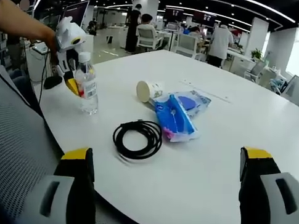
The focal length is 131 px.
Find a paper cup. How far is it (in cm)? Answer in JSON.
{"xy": [147, 91], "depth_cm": 41.7}
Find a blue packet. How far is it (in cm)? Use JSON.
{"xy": [174, 115], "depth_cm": 35.3}
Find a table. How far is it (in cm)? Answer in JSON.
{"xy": [262, 134], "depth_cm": 38.1}
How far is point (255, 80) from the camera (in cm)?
228.6
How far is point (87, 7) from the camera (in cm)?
52.3
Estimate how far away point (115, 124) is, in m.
0.324
